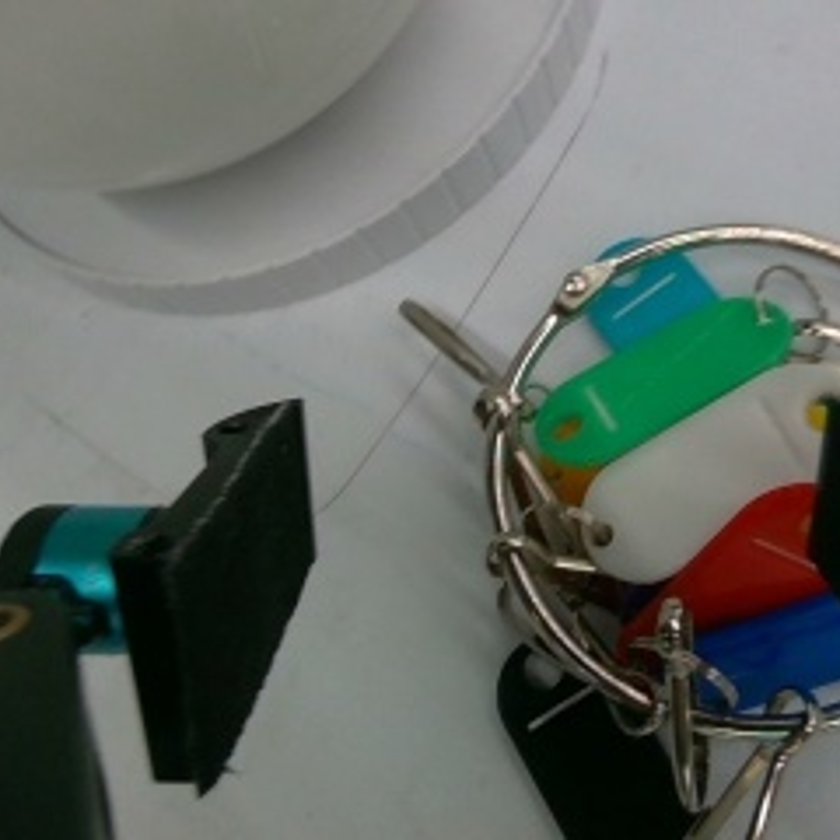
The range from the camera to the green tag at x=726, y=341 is 13 cm.
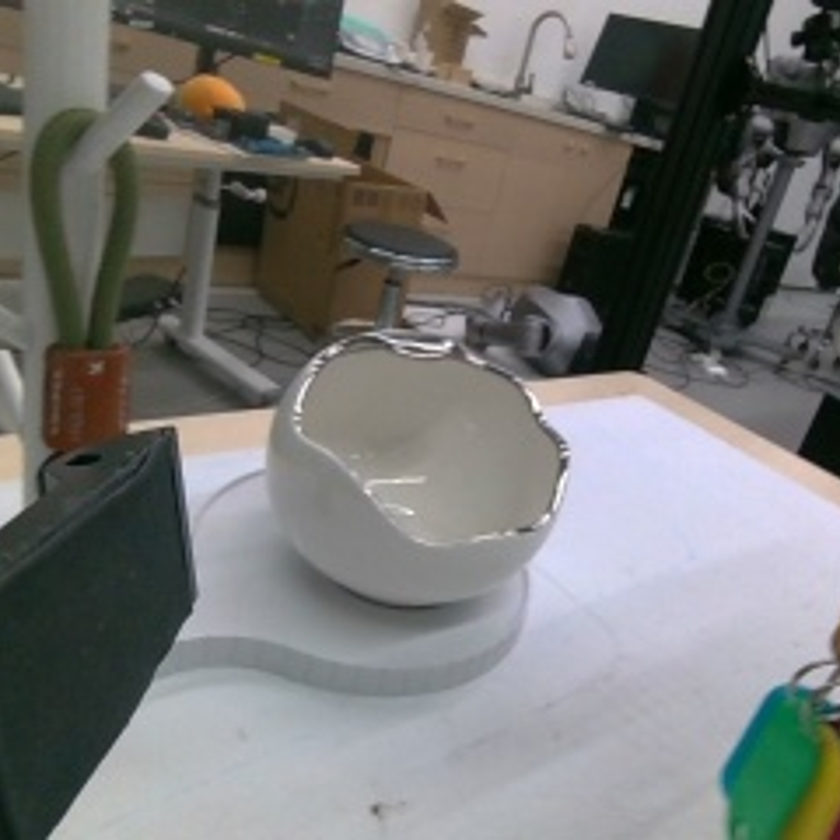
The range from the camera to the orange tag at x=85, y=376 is 22 cm.
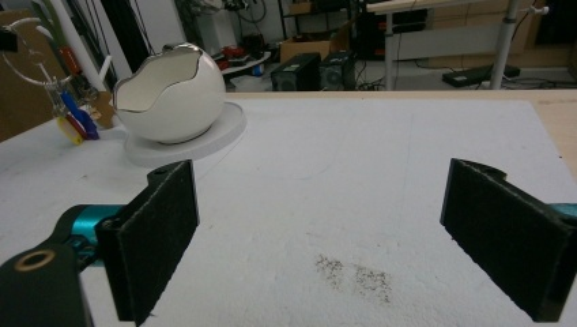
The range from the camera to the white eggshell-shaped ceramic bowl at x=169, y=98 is 32 cm.
